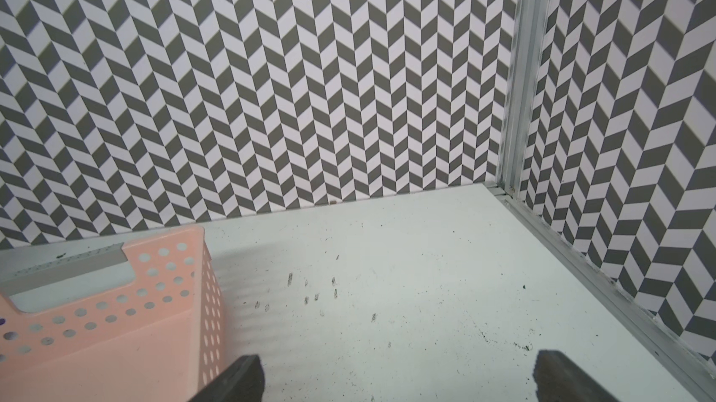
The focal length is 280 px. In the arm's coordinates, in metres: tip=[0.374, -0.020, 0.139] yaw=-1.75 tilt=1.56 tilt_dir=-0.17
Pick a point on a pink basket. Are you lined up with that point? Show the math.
Pink basket: at (80, 371)
Where the gripper would land if lowered vertically: below the image
Error right in the image ≈ -0.265 m
Error up in the image ≈ 0.088 m
Image right, in the arm's axes = (cos(yaw), sin(yaw)) = (cos(-1.75), sin(-1.75)) = (-0.178, -0.984)
Image up, in the arm's axes = (-sin(yaw), cos(yaw)) = (0.984, -0.178)
Move = error right × image right + error up × image up = -0.265 × (-0.178, -0.984) + 0.088 × (0.984, -0.178) = (0.134, 0.245) m
Goal = tip + move = (0.374, -0.020) + (0.134, 0.245) = (0.508, 0.225) m
Length of the move = √(0.134² + 0.245²) = 0.279 m
Lined up (within 0.02 m)? 0.279 ≥ 0.02, so no
